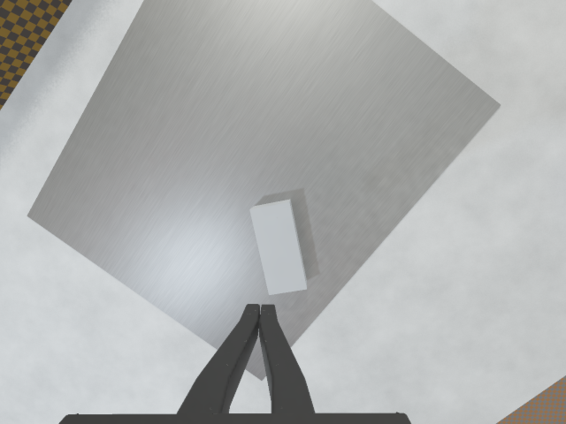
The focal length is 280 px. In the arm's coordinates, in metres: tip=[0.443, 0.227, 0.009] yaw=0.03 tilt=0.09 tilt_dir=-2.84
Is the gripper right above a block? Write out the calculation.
Block: pixel (279, 246)
Where the gripper would land: (276, 256)
Gap right in the picture ≈ 0.002 m
Gap up in the picture ≈ 0.010 m
Picture right, in the arm's axes = (cos(yaw), sin(yaw)) = (cos(0.03), sin(0.03)) = (1.000, 0.030)
Picture up, in the arm's axes = (-sin(yaw), cos(yaw)) = (-0.030, 1.000)
Move = gap right × picture right + gap up × picture up = 0.002 × (1.000, 0.030) + 0.010 × (-0.030, 1.000) = (0.002, 0.010) m
Target = tip + move = (0.443, 0.227) + (0.002, 0.010) = (0.445, 0.237) m
Distance to move = √(0.002² + 0.010²) = 0.010 m
Lined up (within 0.02 m)? 0.010 < 0.02, so yes
